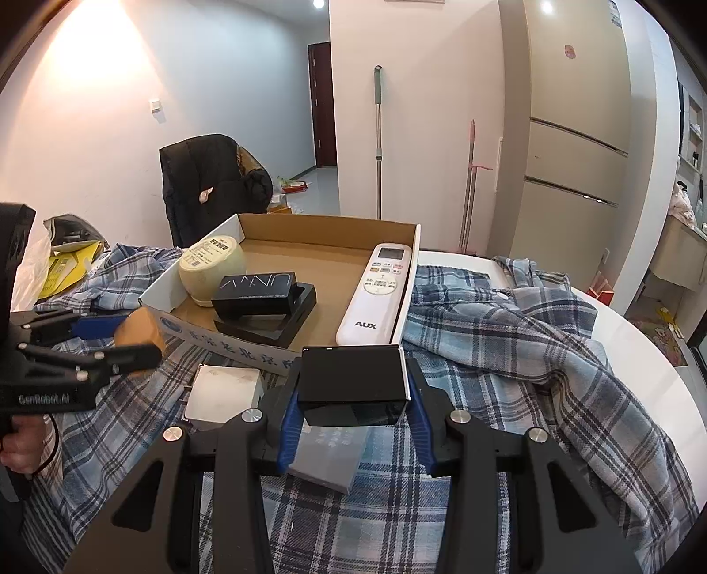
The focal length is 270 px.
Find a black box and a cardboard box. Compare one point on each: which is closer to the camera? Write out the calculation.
Black box: pixel (347, 385), depth ≈ 9.8 cm
Cardboard box: pixel (327, 250), depth ≈ 31.6 cm
Comparison: 9.8 < 31.6
Closer to the camera: black box
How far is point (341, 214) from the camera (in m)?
1.679
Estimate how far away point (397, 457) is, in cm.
14.1
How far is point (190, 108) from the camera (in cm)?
150.4
